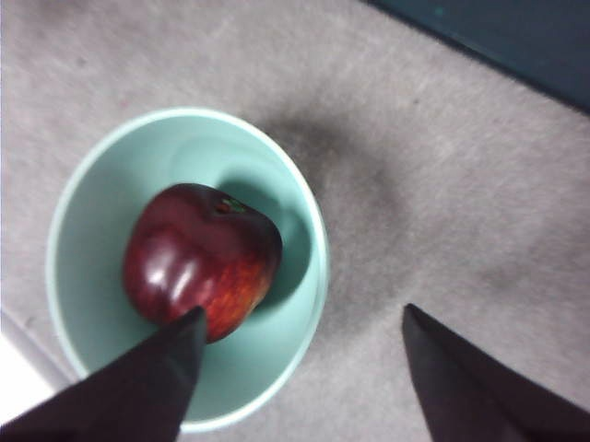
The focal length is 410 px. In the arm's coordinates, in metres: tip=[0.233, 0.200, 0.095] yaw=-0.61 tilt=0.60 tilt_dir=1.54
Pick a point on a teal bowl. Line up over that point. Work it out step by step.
Teal bowl: pixel (185, 145)
Where the gripper would land: (317, 315)
Gap right in the picture ≈ -0.066 m
Gap up in the picture ≈ 0.068 m
Picture right, in the arm's axes = (cos(yaw), sin(yaw)) = (cos(-0.61), sin(-0.61)) = (0.820, -0.573)
Picture up, in the arm's axes = (-sin(yaw), cos(yaw)) = (0.573, 0.820)
Move = gap right × picture right + gap up × picture up = -0.066 × (0.820, -0.573) + 0.068 × (0.573, 0.820) = (-0.015, 0.094) m
Goal = tip + move = (0.233, 0.200) + (-0.015, 0.094) = (0.218, 0.294) m
Distance to move = √((-0.015)² + 0.094²) = 0.095 m
Lined up to begin with (within 0.02 m)? 0.095 ≥ 0.02, so no
